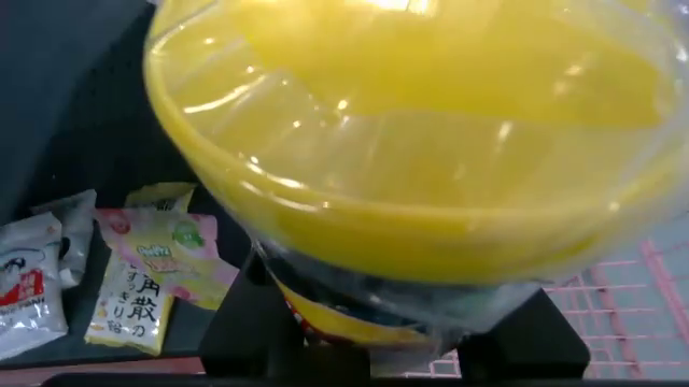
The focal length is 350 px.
Query: What's the distance to the spot at (113, 185) from the camera position in centimeters? A rough figure will do.
Result: 65
Query: What's the depth of the spot at (89, 303) in this frame in centimeters? A rough figure will do.
Result: 58
Query: Is the distance from the camera to the spot at (186, 281) smaller than the distance from the camera to the spot at (64, 226)?
Result: Yes
Query: From where the camera sits, does the spot at (95, 289) lie nearer than the spot at (148, 224)?
Result: No
